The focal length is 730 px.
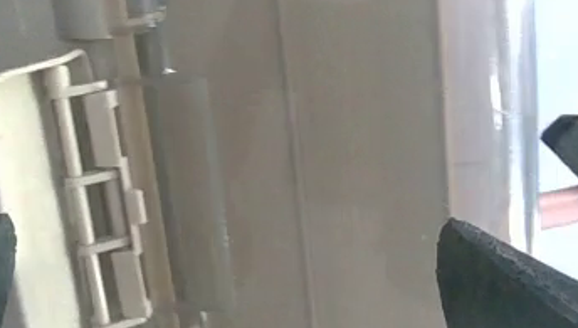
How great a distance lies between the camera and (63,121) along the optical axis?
17.4 cm

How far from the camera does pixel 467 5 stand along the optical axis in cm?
19.7

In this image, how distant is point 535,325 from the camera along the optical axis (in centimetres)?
10.5

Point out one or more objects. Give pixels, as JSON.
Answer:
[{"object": "beige latch", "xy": [39, 241]}]

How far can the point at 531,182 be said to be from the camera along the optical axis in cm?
22.0

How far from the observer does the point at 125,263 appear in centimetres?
18.8

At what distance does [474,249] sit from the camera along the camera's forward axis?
0.13m

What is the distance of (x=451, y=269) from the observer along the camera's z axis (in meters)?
0.14
